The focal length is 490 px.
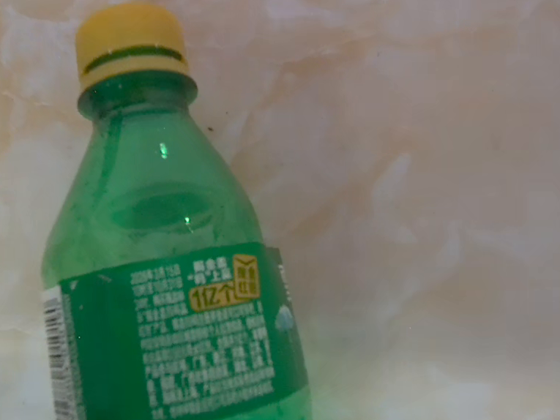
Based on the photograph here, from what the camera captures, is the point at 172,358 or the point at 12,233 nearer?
the point at 172,358

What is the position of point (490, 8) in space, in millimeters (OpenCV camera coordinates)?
(64, -60, 168)

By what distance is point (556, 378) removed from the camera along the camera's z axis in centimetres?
15.4

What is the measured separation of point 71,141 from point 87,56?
0.151 ft

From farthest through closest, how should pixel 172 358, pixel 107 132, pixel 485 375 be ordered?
pixel 485 375 → pixel 107 132 → pixel 172 358

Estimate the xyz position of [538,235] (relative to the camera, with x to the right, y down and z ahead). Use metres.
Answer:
(0.074, 0.007, 0.159)

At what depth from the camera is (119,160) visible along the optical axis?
112 millimetres

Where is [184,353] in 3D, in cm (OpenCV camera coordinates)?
(-1.9, 2.6, 9.4)

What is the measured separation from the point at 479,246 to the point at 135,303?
0.108 m

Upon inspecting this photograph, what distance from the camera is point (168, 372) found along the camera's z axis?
9.3 cm

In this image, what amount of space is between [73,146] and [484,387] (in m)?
0.146

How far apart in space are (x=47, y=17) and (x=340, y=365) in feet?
0.490

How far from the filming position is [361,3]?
16.8 cm

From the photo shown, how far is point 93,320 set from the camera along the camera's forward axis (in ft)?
0.313

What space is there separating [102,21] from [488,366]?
0.463 feet

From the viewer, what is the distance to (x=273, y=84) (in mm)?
164

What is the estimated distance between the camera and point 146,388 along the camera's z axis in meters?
0.092

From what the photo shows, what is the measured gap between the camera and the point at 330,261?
6.18 inches

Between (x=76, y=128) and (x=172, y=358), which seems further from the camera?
(x=76, y=128)

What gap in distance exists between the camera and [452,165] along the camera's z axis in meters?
0.162

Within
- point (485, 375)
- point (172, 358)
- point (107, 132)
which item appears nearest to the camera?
point (172, 358)

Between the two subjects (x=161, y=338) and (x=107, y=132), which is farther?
(x=107, y=132)
